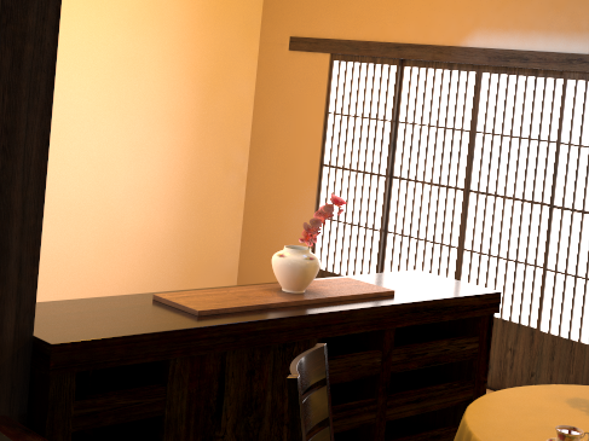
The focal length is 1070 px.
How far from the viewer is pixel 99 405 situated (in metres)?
3.36

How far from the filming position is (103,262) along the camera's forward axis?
7628 mm

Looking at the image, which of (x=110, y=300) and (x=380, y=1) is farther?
(x=380, y=1)

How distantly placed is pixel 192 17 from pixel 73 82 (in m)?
1.09

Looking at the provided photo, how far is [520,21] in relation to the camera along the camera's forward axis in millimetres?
6448

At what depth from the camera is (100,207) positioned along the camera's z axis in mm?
7536

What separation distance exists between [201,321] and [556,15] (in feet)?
11.8

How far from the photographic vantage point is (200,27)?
25.7ft

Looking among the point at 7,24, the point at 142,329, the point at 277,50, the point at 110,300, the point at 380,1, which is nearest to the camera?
the point at 7,24

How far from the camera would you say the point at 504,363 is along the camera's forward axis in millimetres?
6677

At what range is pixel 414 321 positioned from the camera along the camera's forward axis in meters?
4.29

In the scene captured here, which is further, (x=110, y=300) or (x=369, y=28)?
(x=369, y=28)

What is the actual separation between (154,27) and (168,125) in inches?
28.4

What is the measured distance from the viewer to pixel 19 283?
3197 millimetres

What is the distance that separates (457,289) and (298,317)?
104cm

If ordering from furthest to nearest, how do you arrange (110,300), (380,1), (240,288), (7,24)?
(380,1), (240,288), (110,300), (7,24)

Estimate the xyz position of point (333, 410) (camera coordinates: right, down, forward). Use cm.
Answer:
(15, 71, 408)

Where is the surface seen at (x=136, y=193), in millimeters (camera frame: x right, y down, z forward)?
(-1130, -194, 7712)

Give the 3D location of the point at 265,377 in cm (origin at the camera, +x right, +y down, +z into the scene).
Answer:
(-10, 55, 381)

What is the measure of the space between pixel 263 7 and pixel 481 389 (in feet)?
14.3

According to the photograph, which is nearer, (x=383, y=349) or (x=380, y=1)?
(x=383, y=349)

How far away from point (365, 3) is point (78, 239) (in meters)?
2.58

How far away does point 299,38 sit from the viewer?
311 inches
